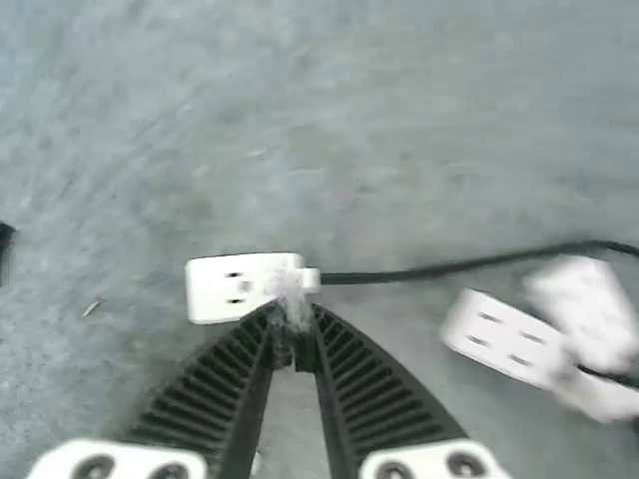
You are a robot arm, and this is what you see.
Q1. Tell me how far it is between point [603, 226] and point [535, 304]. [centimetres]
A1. 5.4cm

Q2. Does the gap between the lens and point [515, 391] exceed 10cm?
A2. Yes

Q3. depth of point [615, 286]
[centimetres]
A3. 22.7cm

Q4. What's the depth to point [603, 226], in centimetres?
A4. 22.7cm

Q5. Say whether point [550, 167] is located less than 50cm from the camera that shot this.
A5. Yes

